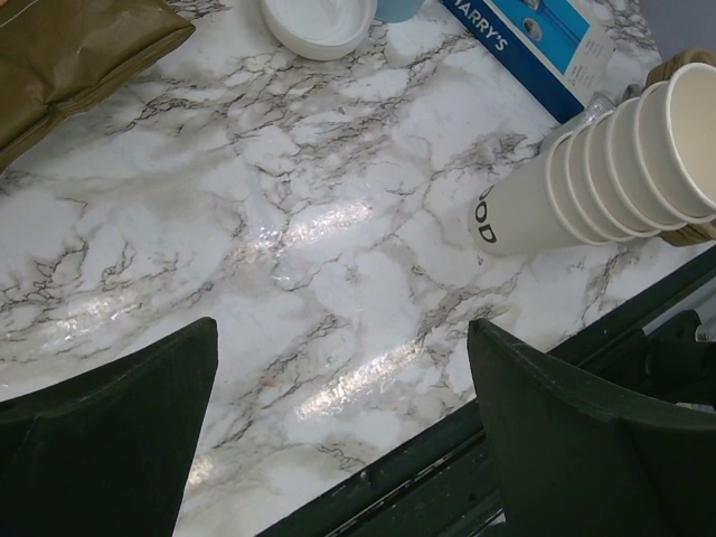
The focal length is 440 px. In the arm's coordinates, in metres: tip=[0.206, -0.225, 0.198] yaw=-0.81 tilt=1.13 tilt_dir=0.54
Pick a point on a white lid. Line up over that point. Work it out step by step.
White lid: at (319, 28)
Where the gripper would land: (246, 347)
Offset right in the picture ≈ 0.039 m
Offset up in the picture ≈ 0.253 m
Picture right, in the arm's axes = (cos(yaw), sin(yaw)) = (cos(-0.81), sin(-0.81)) = (0.689, -0.724)
Picture up, in the arm's axes = (-sin(yaw), cos(yaw)) = (0.724, 0.689)
Move = offset right × picture right + offset up × picture up = 0.039 × (0.689, -0.724) + 0.253 × (0.724, 0.689) = (0.210, 0.146) m
New position = tip + move = (0.206, -0.225) + (0.210, 0.146) = (0.416, -0.079) m
Length of the move = √(0.210² + 0.146²) = 0.256 m
Lined up to begin with (within 0.02 m)? 0.256 ≥ 0.02, so no
